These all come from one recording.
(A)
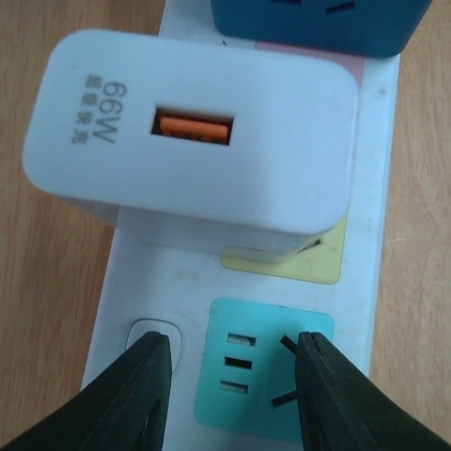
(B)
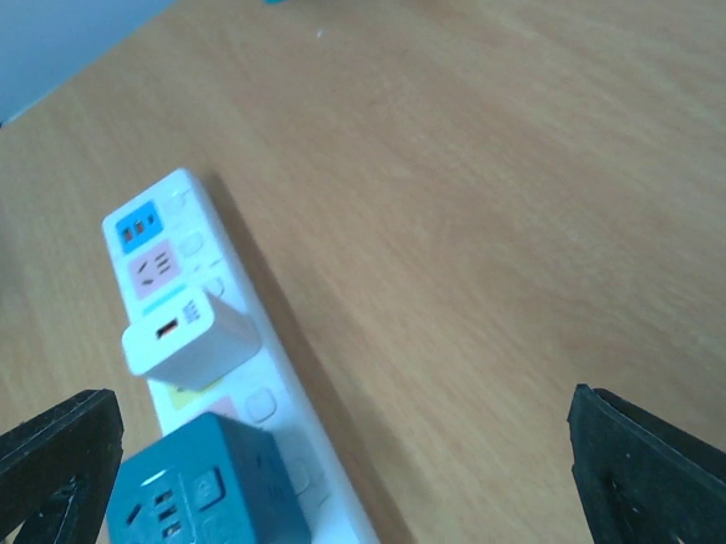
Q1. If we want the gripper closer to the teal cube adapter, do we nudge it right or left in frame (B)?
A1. Left

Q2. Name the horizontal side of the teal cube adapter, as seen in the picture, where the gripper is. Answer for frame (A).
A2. Left

